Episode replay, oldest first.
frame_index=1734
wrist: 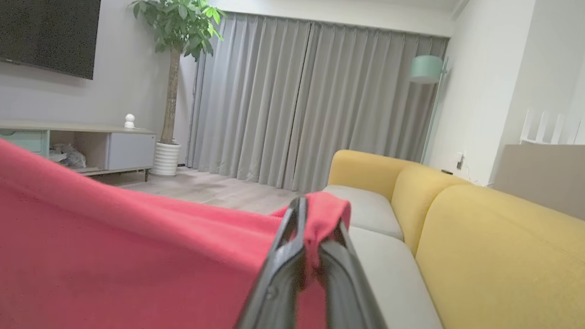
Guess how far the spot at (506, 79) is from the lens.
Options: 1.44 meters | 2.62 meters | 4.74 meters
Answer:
1.44 meters
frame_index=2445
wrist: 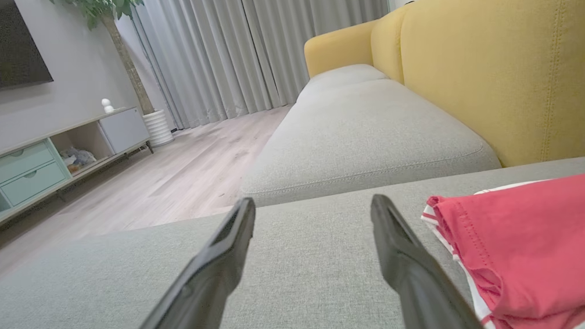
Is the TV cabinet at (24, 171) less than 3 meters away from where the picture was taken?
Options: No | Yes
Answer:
Yes
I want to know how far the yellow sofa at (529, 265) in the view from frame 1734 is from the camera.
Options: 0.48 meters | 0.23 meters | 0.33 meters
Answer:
0.48 meters
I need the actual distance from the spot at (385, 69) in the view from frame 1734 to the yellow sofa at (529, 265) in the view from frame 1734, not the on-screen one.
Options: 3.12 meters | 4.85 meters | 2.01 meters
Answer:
3.12 meters
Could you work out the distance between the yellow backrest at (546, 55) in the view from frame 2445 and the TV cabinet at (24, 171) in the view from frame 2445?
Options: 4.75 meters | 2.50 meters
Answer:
2.50 meters
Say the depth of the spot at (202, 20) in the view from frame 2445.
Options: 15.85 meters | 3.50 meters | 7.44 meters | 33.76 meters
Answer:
3.50 meters
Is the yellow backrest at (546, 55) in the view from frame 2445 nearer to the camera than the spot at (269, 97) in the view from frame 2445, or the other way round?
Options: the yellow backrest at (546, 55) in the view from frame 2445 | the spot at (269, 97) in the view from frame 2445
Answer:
the yellow backrest at (546, 55) in the view from frame 2445
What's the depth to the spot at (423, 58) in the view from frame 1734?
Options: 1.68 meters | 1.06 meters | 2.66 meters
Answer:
2.66 meters
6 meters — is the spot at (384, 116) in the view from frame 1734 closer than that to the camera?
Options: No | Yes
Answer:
Yes
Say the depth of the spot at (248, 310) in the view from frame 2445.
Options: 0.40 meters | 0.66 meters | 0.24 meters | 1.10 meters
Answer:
0.24 meters
